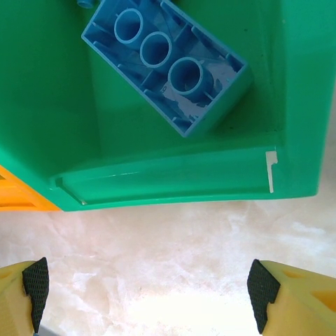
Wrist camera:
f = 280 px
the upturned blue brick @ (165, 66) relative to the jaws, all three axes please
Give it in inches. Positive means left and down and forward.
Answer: -0.3, -2.5, +1.6
